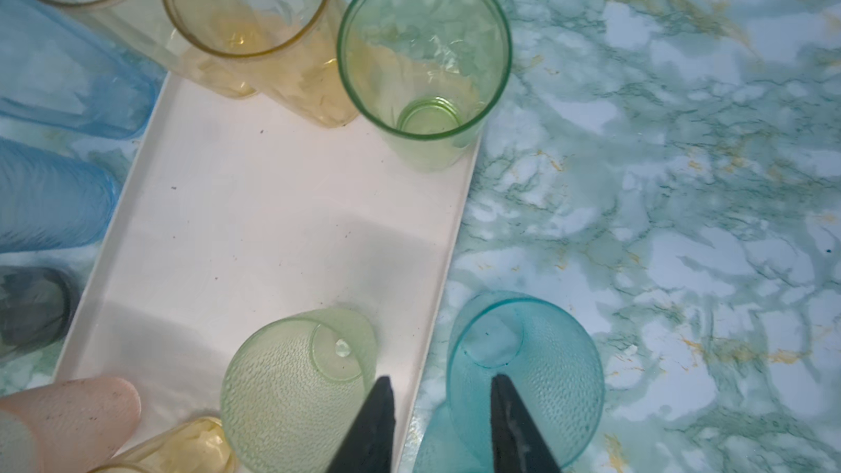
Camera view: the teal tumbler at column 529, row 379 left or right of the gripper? Right.
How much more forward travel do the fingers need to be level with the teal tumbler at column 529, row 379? 5.9 centimeters.
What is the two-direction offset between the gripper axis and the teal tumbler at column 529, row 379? 4.8 centimeters to the right, 7.0 centimeters down.
